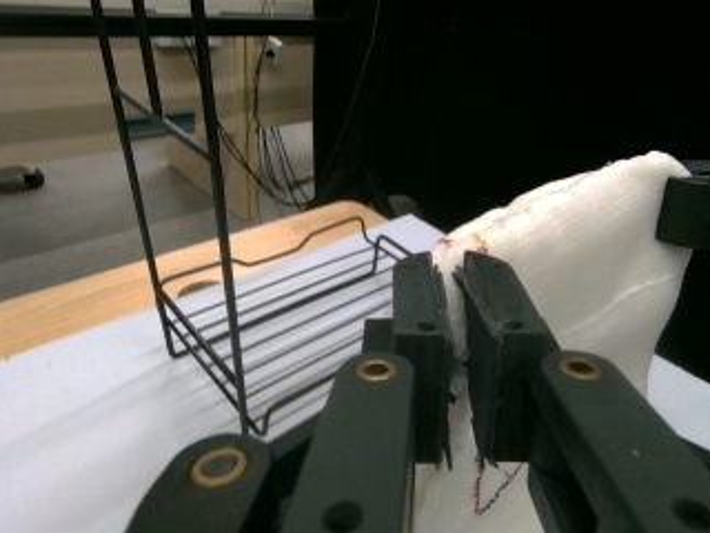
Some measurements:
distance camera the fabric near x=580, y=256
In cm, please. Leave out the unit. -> 13.6
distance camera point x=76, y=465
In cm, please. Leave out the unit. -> 28.6
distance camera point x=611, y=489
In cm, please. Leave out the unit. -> 4.8
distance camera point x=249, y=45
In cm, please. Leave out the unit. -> 143.8
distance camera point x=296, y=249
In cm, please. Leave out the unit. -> 51.8
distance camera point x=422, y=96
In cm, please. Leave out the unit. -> 144.8
